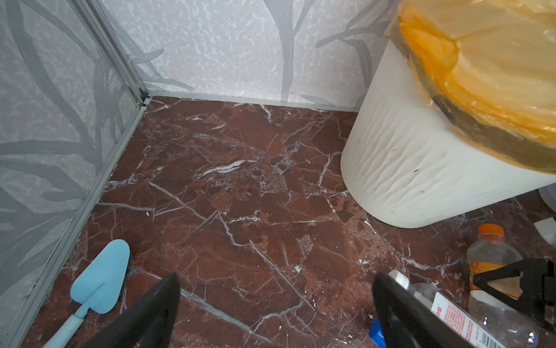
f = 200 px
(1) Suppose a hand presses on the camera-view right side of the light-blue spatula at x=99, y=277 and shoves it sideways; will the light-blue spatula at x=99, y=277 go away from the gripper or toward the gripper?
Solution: away from the gripper
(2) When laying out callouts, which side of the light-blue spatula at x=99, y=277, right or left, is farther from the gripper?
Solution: left
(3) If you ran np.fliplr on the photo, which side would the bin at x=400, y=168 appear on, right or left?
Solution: left
